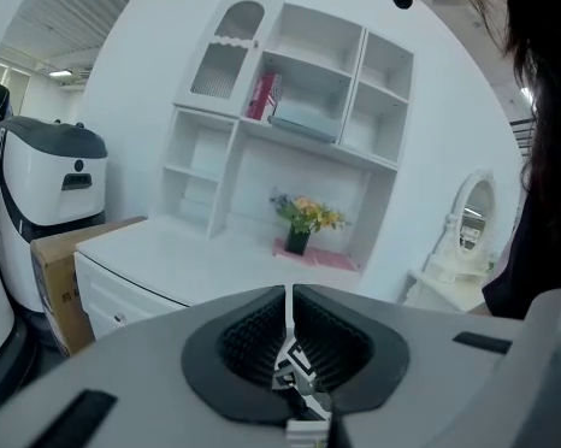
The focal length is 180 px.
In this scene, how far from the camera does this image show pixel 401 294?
45.15 inches

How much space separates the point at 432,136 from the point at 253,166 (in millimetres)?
1135

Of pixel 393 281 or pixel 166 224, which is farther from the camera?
pixel 393 281

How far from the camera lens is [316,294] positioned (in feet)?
0.322

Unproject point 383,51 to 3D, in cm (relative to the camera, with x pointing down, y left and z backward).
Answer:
(-86.9, -53.3, -60.6)

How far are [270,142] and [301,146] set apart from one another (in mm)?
171

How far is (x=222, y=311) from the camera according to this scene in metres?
0.081

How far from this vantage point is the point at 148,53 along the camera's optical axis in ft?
2.279

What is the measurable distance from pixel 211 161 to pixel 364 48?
0.935 metres

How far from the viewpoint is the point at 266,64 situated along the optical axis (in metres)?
0.634

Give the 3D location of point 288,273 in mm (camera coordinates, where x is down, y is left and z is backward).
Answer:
(186, -29, -673)

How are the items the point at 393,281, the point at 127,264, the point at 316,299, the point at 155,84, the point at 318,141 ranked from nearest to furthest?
the point at 316,299, the point at 127,264, the point at 318,141, the point at 155,84, the point at 393,281

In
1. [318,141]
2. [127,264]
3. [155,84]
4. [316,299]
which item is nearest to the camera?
[316,299]

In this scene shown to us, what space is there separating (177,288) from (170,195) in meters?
0.555

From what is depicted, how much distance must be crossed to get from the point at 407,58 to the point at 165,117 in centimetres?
135.2

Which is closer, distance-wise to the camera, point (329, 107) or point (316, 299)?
point (316, 299)

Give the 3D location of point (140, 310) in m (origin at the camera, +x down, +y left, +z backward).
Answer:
(0.230, 0.356, -0.388)

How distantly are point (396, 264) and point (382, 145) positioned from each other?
2.501 feet

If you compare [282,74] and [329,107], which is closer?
[282,74]

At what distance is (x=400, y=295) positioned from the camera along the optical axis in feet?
3.771

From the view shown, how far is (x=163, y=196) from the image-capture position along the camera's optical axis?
0.738 metres

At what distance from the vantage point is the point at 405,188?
94.1cm

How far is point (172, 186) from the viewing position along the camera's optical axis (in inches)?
30.96
